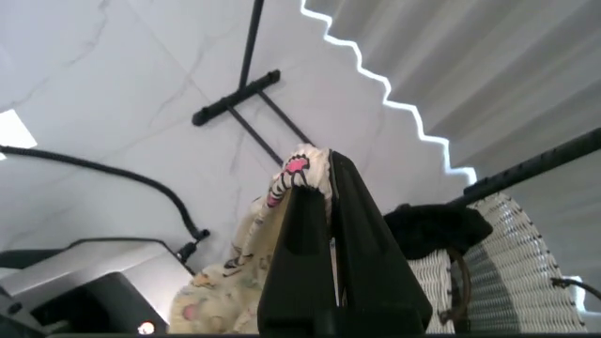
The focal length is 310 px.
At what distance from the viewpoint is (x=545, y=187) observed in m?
1.12

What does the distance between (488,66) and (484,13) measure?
17.2cm

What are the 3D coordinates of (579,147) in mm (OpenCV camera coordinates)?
(455, -33, 477)

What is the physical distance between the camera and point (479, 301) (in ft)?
2.76

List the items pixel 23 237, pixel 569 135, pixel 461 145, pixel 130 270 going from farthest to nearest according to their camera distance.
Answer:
1. pixel 461 145
2. pixel 569 135
3. pixel 23 237
4. pixel 130 270

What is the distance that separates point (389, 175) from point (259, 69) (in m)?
0.68

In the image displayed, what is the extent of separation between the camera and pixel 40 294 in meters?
0.53

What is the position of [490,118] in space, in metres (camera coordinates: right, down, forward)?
(0.736, -0.189, 1.132)

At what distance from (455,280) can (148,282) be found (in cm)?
59.8

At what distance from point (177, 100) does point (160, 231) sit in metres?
0.47

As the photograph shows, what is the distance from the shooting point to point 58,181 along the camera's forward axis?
0.85 metres

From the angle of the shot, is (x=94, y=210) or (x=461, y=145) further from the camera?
(x=461, y=145)

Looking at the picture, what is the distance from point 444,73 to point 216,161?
36.51 inches

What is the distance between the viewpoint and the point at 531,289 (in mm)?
704

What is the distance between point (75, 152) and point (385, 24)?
1199 mm

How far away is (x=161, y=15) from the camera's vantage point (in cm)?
119.8

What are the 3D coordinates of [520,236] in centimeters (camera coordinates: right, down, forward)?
(55.0, 16.6, 73.0)

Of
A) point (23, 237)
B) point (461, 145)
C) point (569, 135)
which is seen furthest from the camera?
point (461, 145)

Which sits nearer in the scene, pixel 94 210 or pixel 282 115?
pixel 94 210

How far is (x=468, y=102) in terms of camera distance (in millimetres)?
1132

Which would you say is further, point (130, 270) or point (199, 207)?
point (199, 207)

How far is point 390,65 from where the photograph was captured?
131.2cm

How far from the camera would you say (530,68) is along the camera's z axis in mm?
952
